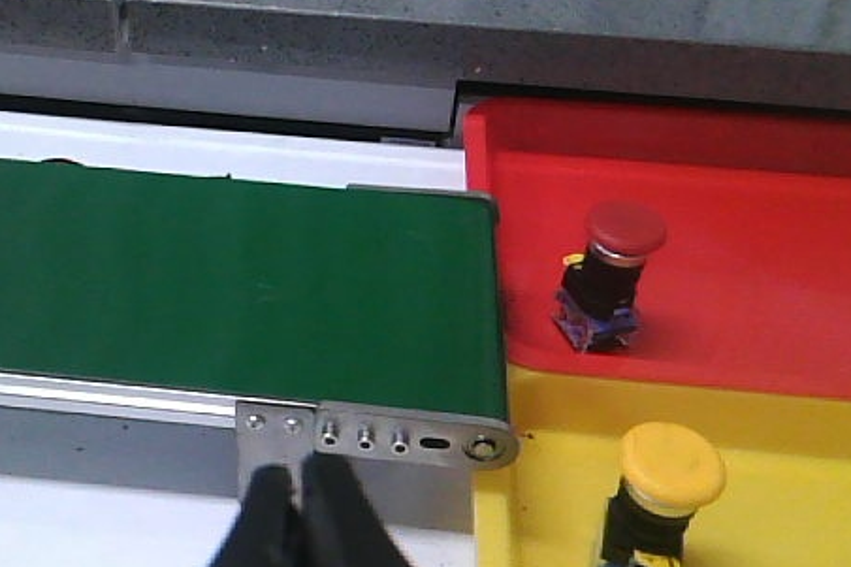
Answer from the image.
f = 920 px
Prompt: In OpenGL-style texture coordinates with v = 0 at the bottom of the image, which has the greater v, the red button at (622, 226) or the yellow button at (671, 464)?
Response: the red button

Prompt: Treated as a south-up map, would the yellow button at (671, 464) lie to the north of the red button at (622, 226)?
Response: yes

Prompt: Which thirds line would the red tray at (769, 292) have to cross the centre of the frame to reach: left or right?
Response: left

